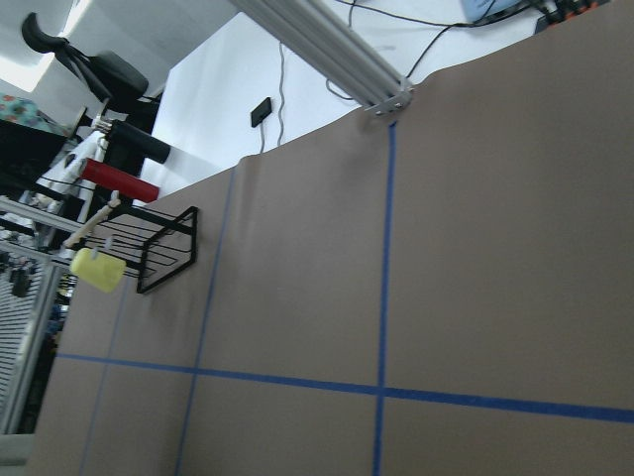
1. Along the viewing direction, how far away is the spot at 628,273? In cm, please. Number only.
37.4
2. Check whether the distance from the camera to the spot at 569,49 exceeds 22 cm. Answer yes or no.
Yes
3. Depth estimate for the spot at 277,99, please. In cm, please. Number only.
109.3
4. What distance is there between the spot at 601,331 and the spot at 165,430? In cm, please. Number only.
70.2
